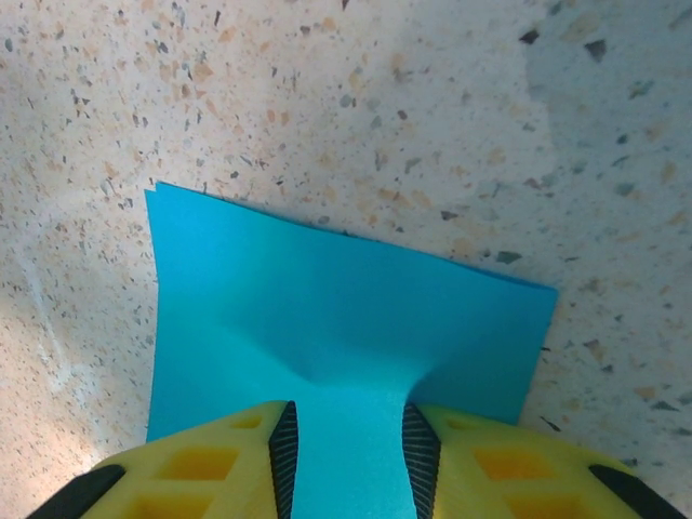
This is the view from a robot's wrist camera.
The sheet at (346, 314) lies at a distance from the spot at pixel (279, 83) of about 4.7 centimetres.
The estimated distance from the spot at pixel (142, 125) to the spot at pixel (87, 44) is 2.3 centimetres.
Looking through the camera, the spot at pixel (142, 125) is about 10.0 centimetres away.
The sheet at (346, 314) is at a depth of 9.0 centimetres.
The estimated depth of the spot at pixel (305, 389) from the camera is 10.4 centimetres.
